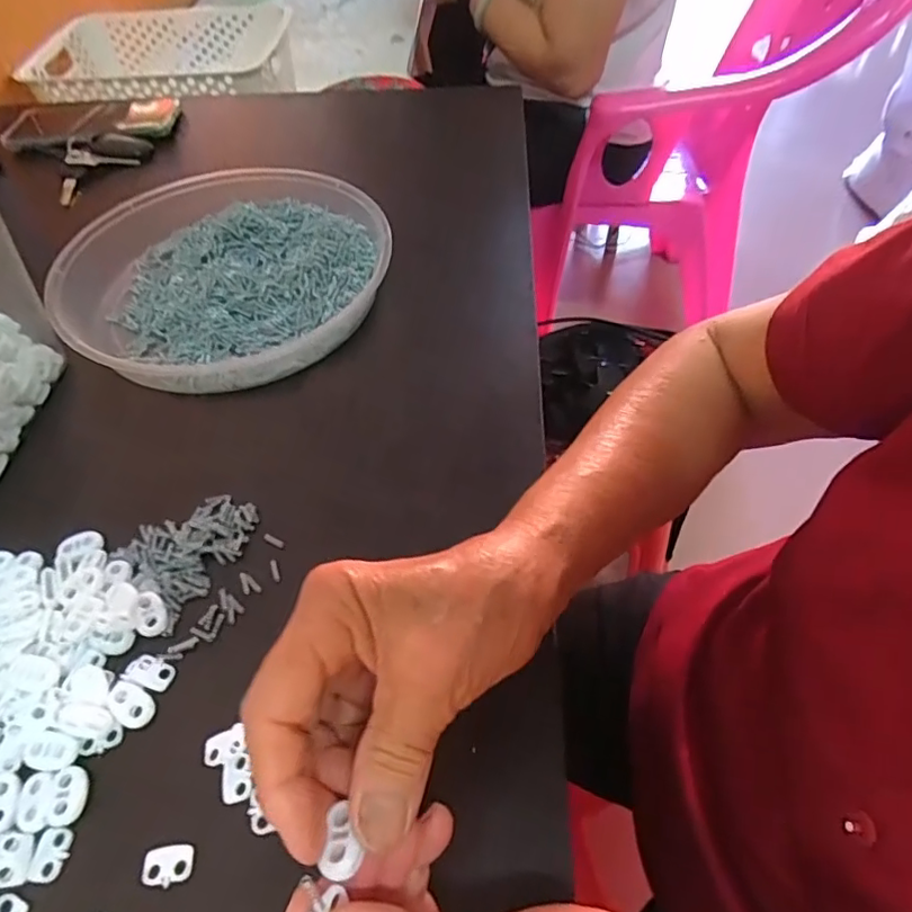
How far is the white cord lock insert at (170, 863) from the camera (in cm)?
24.8
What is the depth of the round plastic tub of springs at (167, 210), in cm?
46.3
